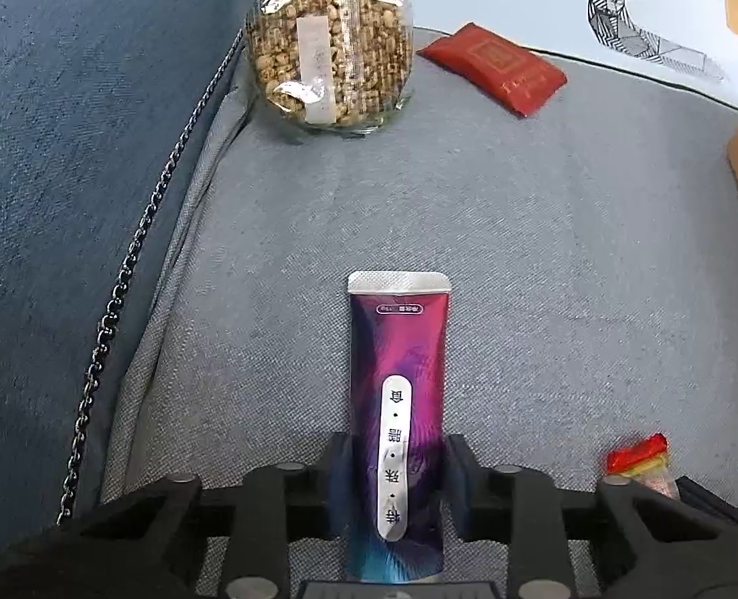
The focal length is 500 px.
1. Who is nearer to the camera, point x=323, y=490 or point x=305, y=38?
Point x=323, y=490.
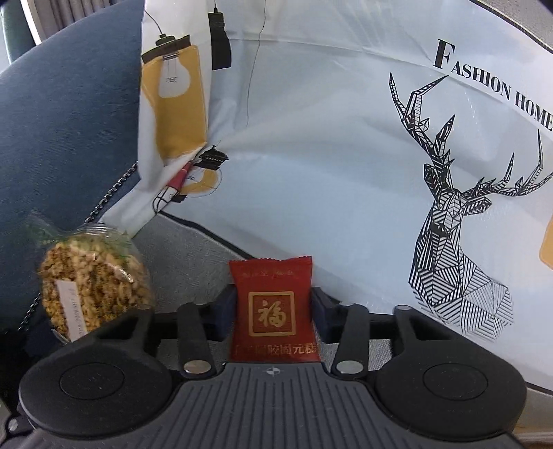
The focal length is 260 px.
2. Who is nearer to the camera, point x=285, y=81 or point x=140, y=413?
Point x=140, y=413.
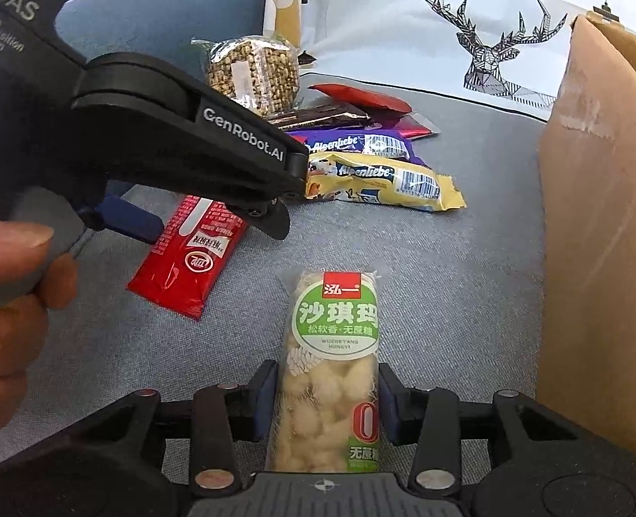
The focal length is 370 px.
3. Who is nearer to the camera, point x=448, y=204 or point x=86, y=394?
Point x=86, y=394.
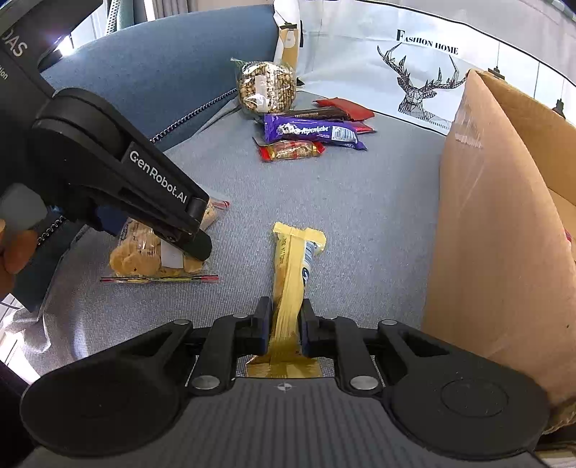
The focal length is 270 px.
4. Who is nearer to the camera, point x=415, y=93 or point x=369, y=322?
Point x=369, y=322.
